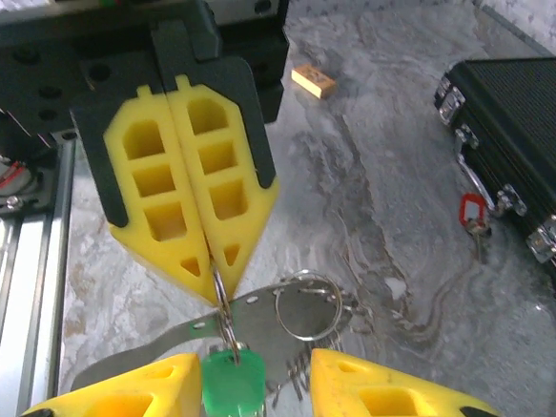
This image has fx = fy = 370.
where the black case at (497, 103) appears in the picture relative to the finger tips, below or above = above
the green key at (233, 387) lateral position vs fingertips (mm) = left: 6
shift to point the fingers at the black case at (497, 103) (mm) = right: 261 / up: 25
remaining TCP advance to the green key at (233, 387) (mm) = 8
